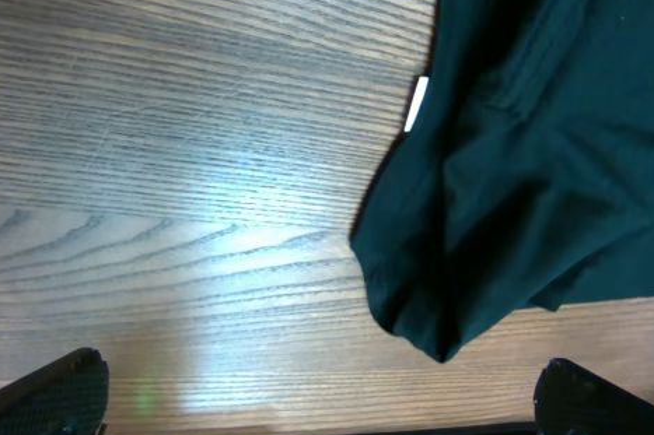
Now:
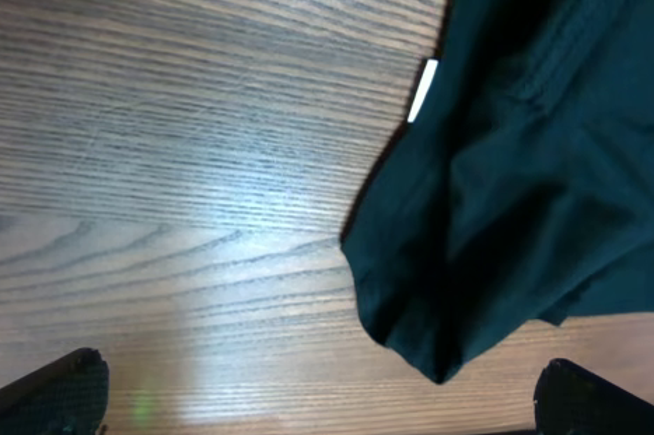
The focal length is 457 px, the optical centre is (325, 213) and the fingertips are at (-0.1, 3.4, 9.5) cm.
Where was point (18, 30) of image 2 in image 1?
[40, 44]
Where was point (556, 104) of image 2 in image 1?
[532, 110]
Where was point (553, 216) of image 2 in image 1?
[539, 209]
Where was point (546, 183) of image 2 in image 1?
[531, 179]
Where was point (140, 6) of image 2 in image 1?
[147, 22]
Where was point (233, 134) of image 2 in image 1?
[228, 136]
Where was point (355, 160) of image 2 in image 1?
[339, 158]
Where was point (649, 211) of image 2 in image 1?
[628, 202]
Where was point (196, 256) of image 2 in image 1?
[196, 248]
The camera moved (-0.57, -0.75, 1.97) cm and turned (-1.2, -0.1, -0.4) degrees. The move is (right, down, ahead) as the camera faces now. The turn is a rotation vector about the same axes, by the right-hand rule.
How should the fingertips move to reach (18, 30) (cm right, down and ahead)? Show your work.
In image 1: (40, 44)
Lens distortion: small
Without the rotation = (40, 44) rotated by (1.2, 0.1, 0.4) degrees = (40, 31)
Shift in x = 40 - 18 = 22 px
Pixels from centre = 40 - 325 = -285 px
Depth = (focal length * move right - pixels from centre * move ahead) / shift = (457 * (-0.57) - (-285) * 1.97) / 22 = (-260.49 - (-561.45)) / 22 = 300.96 / 22 = 13.7 cm
Right of the camera = (x - centre x) * depth / focal length = (18 - 325) * 13.7 / 457 = -9.2 cm
Down from the camera = (y - centre y) * depth / focal length = (30 - 213) * 13.7 / 457 = -5.5 cm
From the fingertips = (right, down, depth) - fingertips = (-9.2, -5.5, 13.7) - (-0.1, 3.4, 9.5) = (-9.1, -8.9, 4.2) cm
Between the fingers? no
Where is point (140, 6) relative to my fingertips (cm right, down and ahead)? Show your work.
In image 1: (147, 22)
Lens distortion: small
Without the rotation = (147, 22) rotated by (1.2, 0.1, 0.4) degrees = (148, 10)
Shift in x = 148 - 140 = 8 px, too small to triangulate
Depth by eye ≈ 14.7 cm
Right of the camera = (x - centre x) * depth / focal length = (140 - 325) * 14.7 / 457 = -6.0 cm
Down from the camera = (y - centre y) * depth / focal length = (6 - 213) * 14.7 / 457 = -6.7 cm
From the fingertips = (right, down, depth) - fingertips = (-6.0, -6.7, 14.7) - (-0.1, 3.4, 9.5) = (-5.9, -10.1, 5.2) cm
Between the fingers? no
